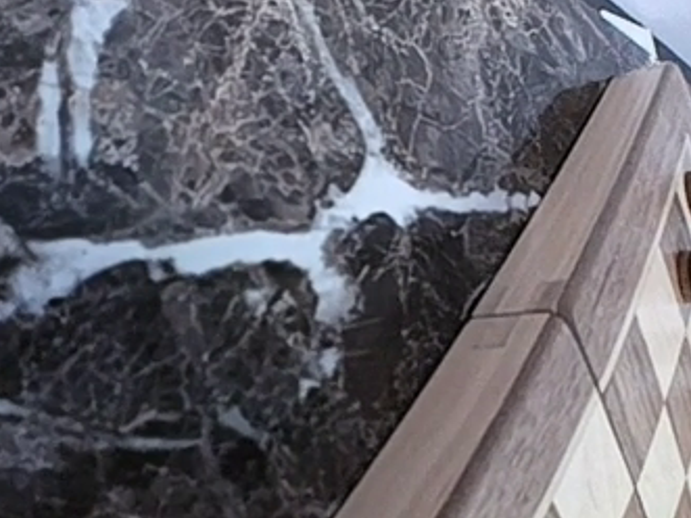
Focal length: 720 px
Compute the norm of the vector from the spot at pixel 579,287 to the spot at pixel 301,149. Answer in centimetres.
Approximately 6.9 centimetres.

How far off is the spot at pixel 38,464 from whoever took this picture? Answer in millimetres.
Approximately 89 millimetres.

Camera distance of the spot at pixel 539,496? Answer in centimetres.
Approximately 13.1 centimetres.

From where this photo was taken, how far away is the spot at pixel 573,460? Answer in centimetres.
Approximately 14.1 centimetres.

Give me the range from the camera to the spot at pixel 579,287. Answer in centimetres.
Approximately 15.4 centimetres.

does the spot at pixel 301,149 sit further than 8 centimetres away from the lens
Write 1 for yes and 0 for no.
1

